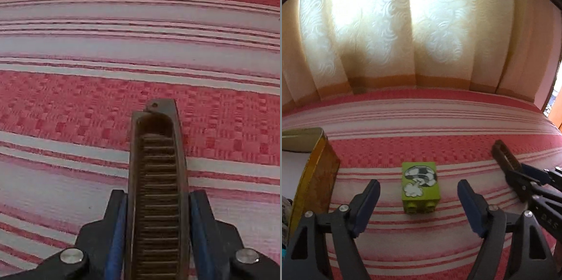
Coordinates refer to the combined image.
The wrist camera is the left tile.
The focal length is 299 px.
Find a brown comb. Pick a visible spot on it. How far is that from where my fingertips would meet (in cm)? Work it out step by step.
Where the fingertips would meet: pixel (158, 204), depth: about 12.9 cm
Brown comb: pixel (158, 206), depth: about 11.5 cm
Forward = object depth - fingertip depth = 11.5 - 12.9 = -1.4 cm
Right of the fingertips: about 0.0 cm
Down from the fingertips: about -0.3 cm
Distance = sqrt(forward^2 + right^2 + down^2) = sqrt((-1.4)^2 + 0.0^2 + (-0.3)^2) = 1.4 cm
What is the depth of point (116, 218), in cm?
9.8
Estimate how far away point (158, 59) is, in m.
0.193
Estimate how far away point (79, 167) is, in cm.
14.4
